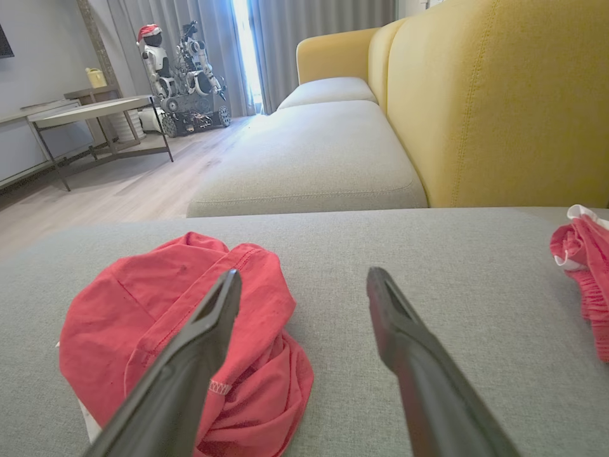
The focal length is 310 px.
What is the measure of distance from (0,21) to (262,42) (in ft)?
7.360

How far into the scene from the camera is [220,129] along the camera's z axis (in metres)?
3.328

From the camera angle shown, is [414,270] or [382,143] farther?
[382,143]

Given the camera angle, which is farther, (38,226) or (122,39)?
(122,39)

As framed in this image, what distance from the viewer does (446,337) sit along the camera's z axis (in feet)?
0.854

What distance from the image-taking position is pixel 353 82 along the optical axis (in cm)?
227.0

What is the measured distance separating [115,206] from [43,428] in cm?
173.5

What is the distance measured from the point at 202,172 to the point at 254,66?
2134mm

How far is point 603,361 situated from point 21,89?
3504 mm

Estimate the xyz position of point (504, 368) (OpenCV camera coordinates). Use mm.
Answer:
(154, 108, 232)

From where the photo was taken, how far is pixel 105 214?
1.642 metres

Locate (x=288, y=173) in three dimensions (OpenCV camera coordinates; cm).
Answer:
(-3.7, -13.0, 75.6)

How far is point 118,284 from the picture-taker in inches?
8.52

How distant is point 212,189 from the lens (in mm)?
760

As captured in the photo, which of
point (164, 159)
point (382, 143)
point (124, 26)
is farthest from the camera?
point (124, 26)

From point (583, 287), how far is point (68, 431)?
429 mm

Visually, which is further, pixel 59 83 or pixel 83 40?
pixel 83 40

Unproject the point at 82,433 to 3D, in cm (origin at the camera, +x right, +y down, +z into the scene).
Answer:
(-17.9, 16.4, 22.9)

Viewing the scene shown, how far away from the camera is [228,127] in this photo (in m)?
3.401

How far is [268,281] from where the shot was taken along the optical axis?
0.249m

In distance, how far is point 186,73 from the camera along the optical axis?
131.67 inches

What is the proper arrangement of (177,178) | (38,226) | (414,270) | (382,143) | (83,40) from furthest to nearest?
1. (83,40)
2. (177,178)
3. (38,226)
4. (382,143)
5. (414,270)

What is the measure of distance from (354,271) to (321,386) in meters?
0.142
